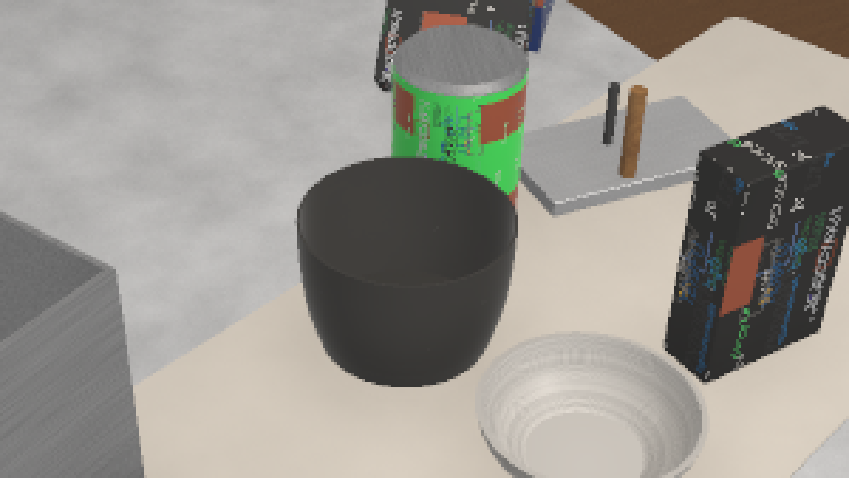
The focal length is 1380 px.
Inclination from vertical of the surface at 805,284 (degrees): 0 deg
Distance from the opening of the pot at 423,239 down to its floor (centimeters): 6.9 centimetres
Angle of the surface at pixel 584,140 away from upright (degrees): 90 deg
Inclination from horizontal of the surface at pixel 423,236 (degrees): 80 deg
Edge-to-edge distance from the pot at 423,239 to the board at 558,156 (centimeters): 8.7 centimetres
